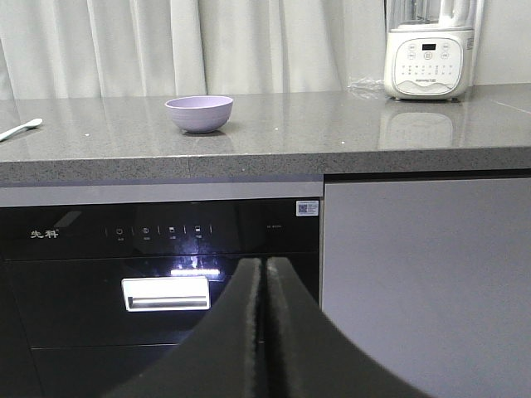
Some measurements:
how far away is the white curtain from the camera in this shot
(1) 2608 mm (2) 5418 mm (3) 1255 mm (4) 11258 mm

3

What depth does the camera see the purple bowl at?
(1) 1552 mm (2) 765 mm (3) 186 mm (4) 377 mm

2

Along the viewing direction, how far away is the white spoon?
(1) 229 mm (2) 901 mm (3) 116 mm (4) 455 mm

2

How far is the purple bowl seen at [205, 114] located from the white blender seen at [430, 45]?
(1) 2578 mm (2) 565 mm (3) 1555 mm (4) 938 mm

2

